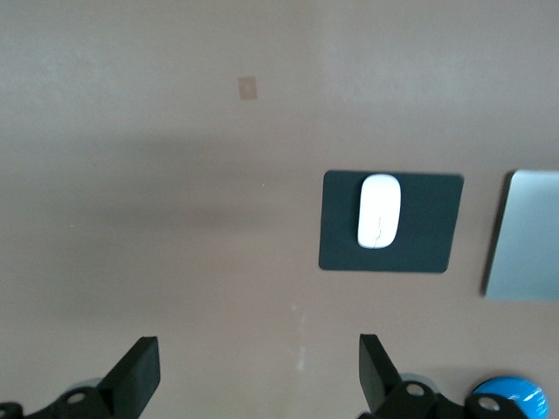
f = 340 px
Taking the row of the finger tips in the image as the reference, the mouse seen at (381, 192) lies above it.
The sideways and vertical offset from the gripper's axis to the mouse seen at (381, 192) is 157 millimetres to the right and 63 millimetres up.
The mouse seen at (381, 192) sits 384 millimetres from the gripper's fingertips.
